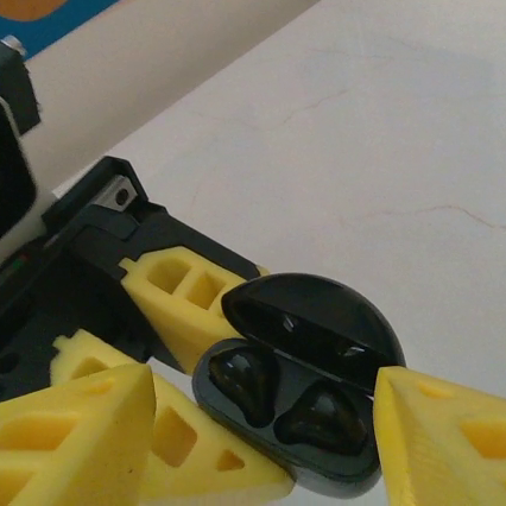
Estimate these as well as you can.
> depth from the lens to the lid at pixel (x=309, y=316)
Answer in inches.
~4.1 inches
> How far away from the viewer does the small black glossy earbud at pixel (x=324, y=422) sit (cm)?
~10.0 centimeters
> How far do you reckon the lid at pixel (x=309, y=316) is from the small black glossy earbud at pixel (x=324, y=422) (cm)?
~2.3 centimeters
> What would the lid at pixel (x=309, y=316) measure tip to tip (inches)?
~1.6 inches
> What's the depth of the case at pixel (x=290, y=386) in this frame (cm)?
~10.9 centimeters
